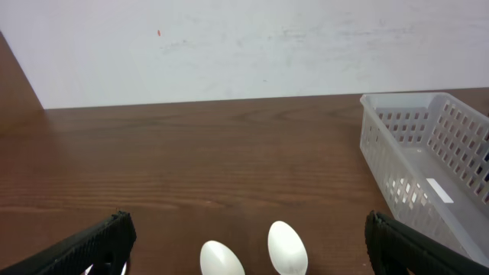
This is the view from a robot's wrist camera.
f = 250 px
The left-right offset of the white container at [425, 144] with respect to the end effector is 28.6 cm right.
The left-right offset of the white spoon at [286, 245] with respect to the end effector is 4.1 cm right.
Along the tool axis, the white container sits beyond the tool tip by 27.9 cm.
The forward distance from the fingertips along the gripper's axis to the white spoon at [286, 245] is 11.1 cm.
